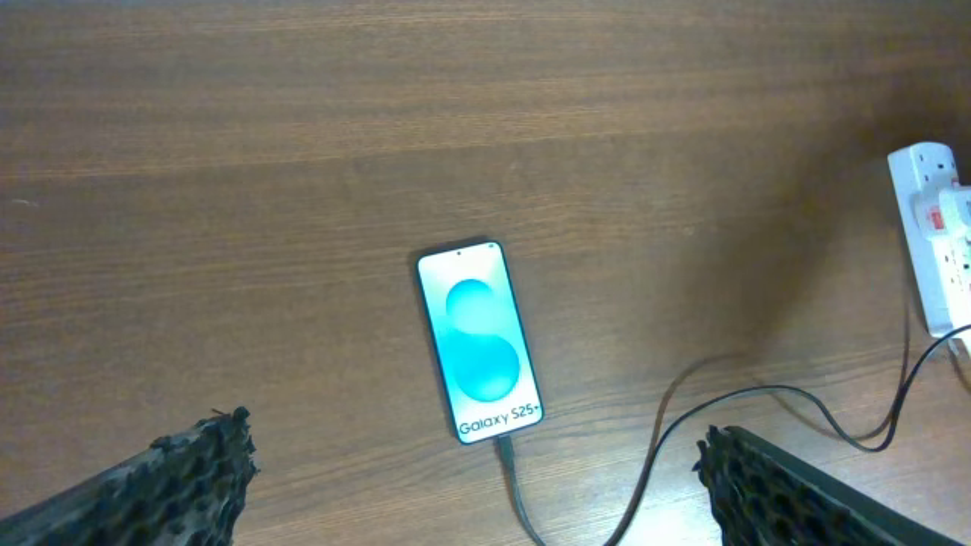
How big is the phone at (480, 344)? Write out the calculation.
Physical size ≈ 15.6 cm
Edge pixels: (456, 248), (502, 432)
Apparent size = √((502 - 456)² + (432 - 248)²) = 190 px
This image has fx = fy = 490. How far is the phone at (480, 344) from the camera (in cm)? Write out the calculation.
Depth = focal length × physical size / apparent size = 490 × 15.6 / 190 = 40.2 cm
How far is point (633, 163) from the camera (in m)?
0.47
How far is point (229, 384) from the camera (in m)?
0.37
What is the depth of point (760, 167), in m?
0.50
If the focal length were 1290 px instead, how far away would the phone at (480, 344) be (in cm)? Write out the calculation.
Depth = focal length × physical size / apparent size = 1290 × 15.6 / 190 = 105.9 cm
